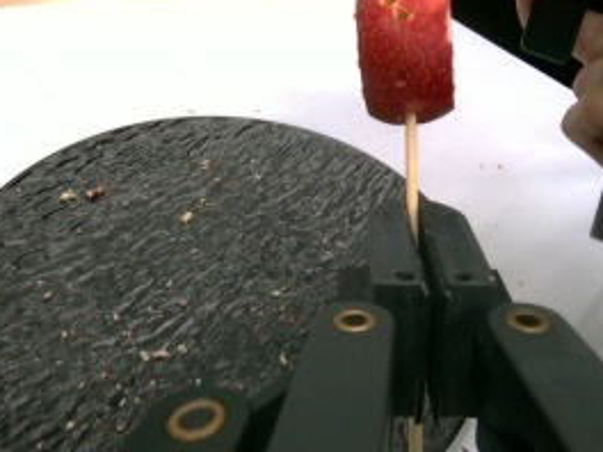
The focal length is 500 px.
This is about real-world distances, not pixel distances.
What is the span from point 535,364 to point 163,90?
0.312 metres

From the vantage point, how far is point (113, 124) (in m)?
0.296

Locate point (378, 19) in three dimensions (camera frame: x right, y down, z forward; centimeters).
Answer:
(1.5, -4.0, 9.5)

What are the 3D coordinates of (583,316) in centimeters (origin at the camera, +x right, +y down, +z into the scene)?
(14.8, 4.8, 24.5)

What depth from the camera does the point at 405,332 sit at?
0.078 metres

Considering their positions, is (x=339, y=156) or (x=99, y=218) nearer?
(x=99, y=218)

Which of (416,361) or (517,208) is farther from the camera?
(517,208)

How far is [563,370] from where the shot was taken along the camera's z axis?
5.7cm

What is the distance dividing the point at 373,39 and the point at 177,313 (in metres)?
0.143

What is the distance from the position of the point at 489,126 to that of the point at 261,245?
22.9cm

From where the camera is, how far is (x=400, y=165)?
315 mm

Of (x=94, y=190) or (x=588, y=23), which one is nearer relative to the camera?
(x=588, y=23)

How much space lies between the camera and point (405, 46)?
0.093 meters

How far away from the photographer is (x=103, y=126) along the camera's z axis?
11.55 inches

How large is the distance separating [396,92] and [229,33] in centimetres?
34.1

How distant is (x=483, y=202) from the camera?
11.85 inches

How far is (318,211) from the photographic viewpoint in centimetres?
25.5
